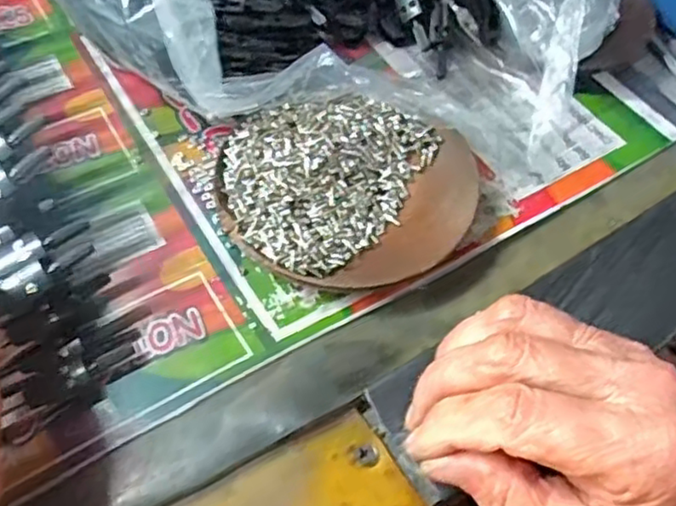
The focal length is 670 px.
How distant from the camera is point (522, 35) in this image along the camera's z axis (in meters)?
0.33

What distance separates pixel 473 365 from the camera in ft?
0.70

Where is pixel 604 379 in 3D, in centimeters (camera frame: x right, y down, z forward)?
(8.0, 3.8, 20.1)

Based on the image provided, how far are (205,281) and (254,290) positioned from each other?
0.071ft

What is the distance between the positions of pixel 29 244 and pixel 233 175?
8.8cm

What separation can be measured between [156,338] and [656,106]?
0.934 feet

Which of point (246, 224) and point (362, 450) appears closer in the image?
point (362, 450)

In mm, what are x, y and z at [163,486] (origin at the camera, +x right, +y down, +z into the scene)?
(-61, 82, 235)

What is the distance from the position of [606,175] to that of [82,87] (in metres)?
0.27

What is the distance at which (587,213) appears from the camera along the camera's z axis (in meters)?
0.32

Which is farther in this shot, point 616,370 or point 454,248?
point 454,248

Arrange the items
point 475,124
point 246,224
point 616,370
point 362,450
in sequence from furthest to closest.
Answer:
point 475,124, point 246,224, point 362,450, point 616,370

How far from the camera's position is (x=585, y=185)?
323 millimetres

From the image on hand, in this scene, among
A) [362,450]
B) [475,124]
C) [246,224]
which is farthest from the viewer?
[475,124]

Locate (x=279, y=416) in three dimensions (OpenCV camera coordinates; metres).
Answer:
(-0.022, 0.061, 0.249)

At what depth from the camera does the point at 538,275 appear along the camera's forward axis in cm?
29.1

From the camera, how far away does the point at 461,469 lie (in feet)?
0.70

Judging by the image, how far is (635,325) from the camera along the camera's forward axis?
10.93 inches

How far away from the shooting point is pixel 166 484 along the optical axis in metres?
0.24

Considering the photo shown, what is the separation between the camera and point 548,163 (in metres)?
0.33

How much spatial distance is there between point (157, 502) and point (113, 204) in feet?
0.45

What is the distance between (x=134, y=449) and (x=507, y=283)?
0.17 m

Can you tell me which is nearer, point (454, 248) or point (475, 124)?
point (454, 248)
